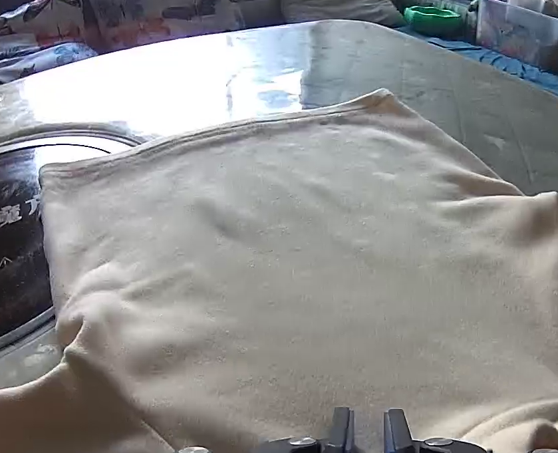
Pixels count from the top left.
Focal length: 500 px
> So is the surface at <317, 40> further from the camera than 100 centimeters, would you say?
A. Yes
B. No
B.
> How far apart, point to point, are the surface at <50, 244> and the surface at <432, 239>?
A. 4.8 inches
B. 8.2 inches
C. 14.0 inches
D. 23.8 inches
B.
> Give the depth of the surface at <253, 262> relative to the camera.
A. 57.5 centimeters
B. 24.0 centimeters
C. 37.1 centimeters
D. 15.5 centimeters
B.
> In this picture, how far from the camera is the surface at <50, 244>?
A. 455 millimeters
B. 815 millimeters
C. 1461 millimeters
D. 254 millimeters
D.
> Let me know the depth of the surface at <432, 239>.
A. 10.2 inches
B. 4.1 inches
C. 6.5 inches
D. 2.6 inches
A.
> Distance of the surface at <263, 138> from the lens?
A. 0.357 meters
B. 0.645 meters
A.
